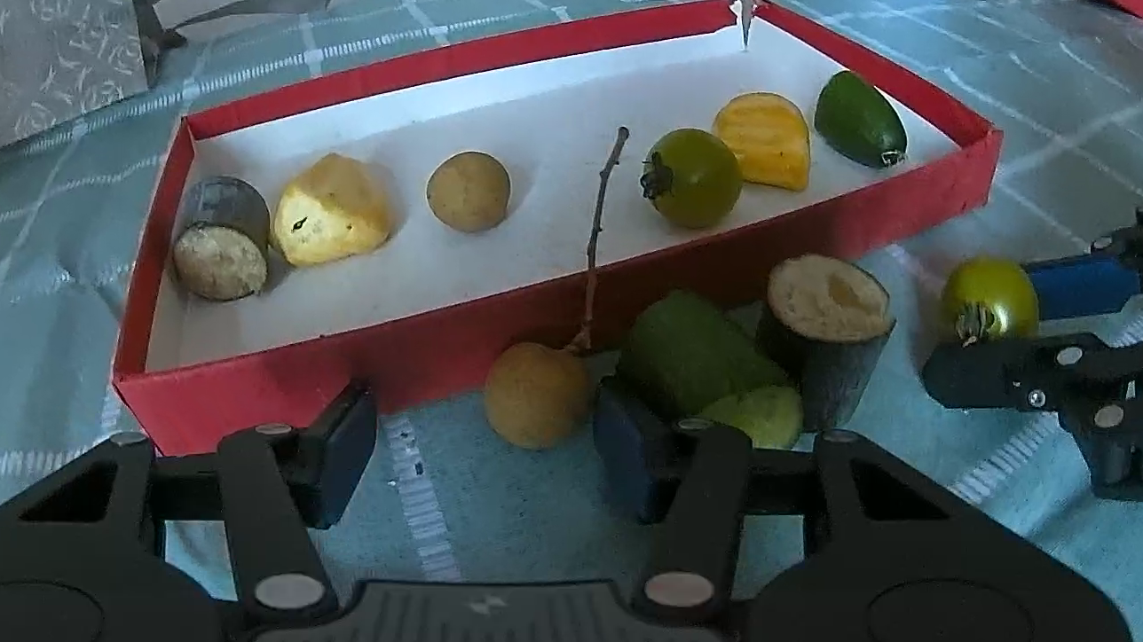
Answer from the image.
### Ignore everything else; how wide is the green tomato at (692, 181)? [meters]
0.035 meters

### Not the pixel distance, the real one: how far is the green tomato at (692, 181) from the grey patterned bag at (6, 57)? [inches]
18.2 inches

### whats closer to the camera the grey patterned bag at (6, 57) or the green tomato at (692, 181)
the green tomato

